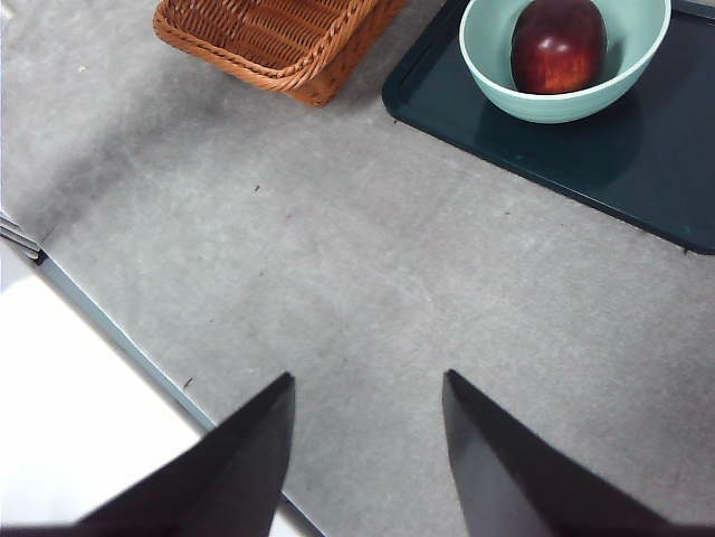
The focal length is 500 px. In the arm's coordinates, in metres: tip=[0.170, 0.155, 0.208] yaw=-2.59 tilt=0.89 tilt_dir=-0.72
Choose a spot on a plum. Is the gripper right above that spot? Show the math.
Plum: at (556, 41)
Spot straight below the gripper: (481, 465)
Offset right in the picture ≈ 0.075 m
Offset up in the picture ≈ 0.227 m
Picture right, in the arm's axes = (cos(yaw), sin(yaw)) = (cos(-2.59), sin(-2.59)) = (-0.852, -0.524)
Picture up, in the arm's axes = (-sin(yaw), cos(yaw)) = (0.524, -0.852)
Move = offset right × picture right + offset up × picture up = 0.075 × (-0.852, -0.524) + 0.227 × (0.524, -0.852) = (0.055, -0.233) m
Target = tip + move = (0.170, 0.155) + (0.055, -0.233) = (0.225, -0.078) m
Length of the move = √(0.055² + (-0.233)²) = 0.239 m
Lined up (within 0.02 m)? 0.239 ≥ 0.02, so no
